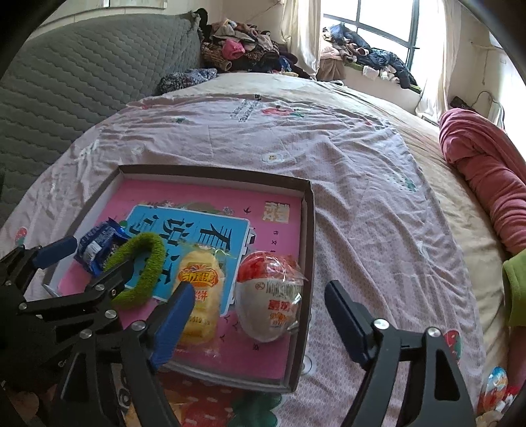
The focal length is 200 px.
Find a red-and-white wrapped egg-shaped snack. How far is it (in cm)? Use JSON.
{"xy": [271, 295], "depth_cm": 13.0}
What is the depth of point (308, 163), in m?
0.297
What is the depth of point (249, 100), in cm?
52.7
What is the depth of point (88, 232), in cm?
18.3
